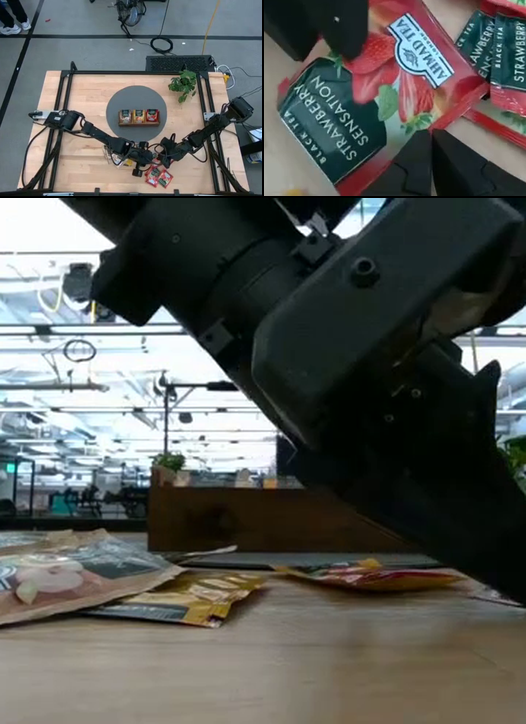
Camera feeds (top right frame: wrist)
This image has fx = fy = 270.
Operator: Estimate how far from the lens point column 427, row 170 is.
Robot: About 7.0 cm.
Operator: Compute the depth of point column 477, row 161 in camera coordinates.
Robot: About 7.4 cm.
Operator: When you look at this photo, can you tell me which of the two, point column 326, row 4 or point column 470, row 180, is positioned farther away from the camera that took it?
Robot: Point column 326, row 4.
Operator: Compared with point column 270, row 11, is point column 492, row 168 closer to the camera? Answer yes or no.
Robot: Yes.
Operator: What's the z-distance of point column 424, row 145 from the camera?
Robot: About 8.7 cm.
